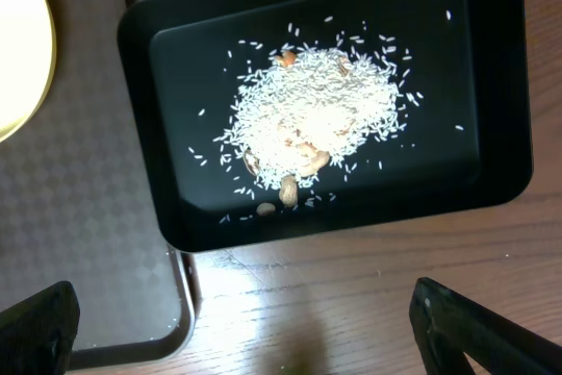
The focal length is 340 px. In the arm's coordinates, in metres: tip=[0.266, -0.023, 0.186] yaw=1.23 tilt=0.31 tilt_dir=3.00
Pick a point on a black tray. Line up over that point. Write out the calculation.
Black tray: at (463, 170)
Where the gripper would land: (253, 197)
Gap right in the picture ≈ 0.171 m
Gap up in the picture ≈ 0.027 m
Picture right, in the arm's axes = (cos(yaw), sin(yaw)) = (cos(1.23), sin(1.23)) = (0.334, 0.942)
Picture up, in the arm's axes = (-sin(yaw), cos(yaw)) = (-0.942, 0.334)
Move = gap right × picture right + gap up × picture up = 0.171 × (0.334, 0.942) + 0.027 × (-0.942, 0.334) = (0.032, 0.170) m
Target = tip + move = (0.266, -0.023) + (0.032, 0.170) = (0.298, 0.147) m
Distance to move = √(0.032² + 0.170²) = 0.173 m
Already lined up (within 0.02 m)? 0.173 ≥ 0.02, so no
